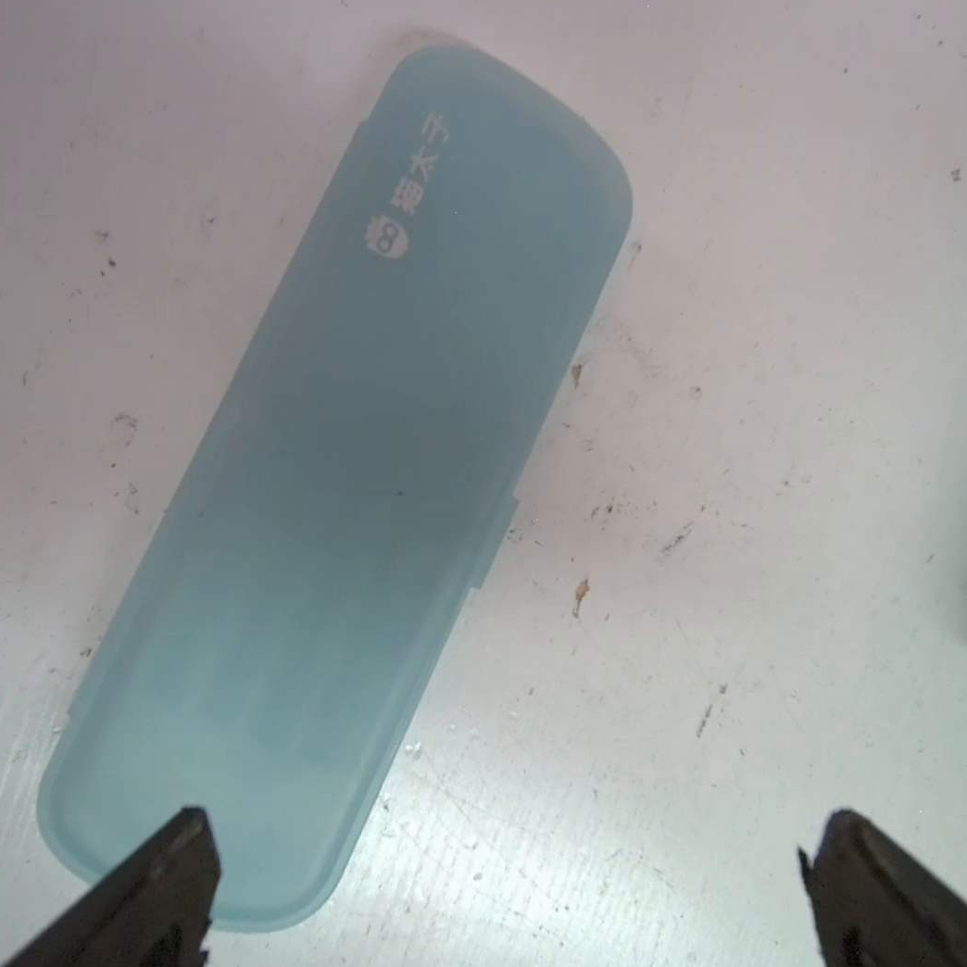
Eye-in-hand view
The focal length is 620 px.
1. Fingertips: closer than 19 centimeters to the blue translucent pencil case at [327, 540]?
yep
